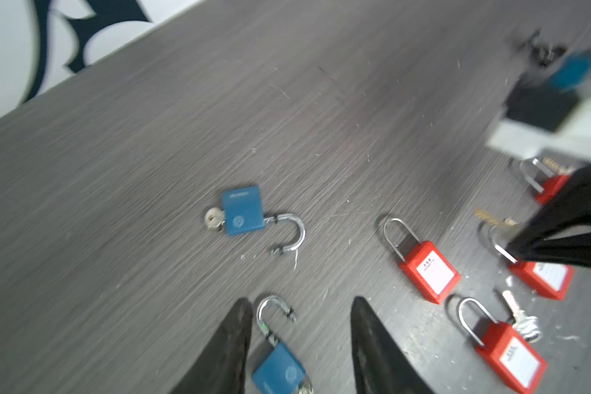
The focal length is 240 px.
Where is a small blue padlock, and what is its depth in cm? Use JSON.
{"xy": [281, 380], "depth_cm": 21.9}
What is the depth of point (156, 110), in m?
0.299
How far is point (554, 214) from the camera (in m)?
0.188
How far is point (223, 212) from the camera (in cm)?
26.1
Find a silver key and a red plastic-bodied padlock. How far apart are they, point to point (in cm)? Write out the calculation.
Silver key: pixel (525, 324), depth ≈ 26.0 cm
Red plastic-bodied padlock: pixel (426, 266), depth ≈ 25.0 cm
Offset in the image plane ≈ 12.9 cm
Depth offset = 26.0 - 25.0 = 1.0 cm
Straight-line distance = √(offset in the image plane² + depth offset²) = √(12.9² + 1.0²) = 12.9 cm
